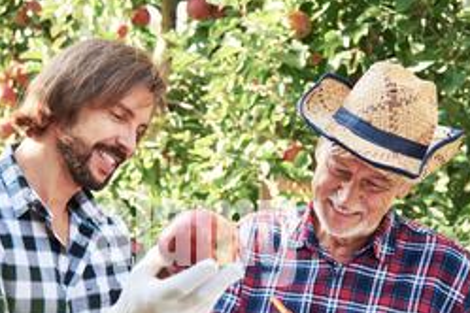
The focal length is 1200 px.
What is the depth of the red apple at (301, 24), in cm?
346.7
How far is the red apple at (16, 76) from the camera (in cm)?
448.2
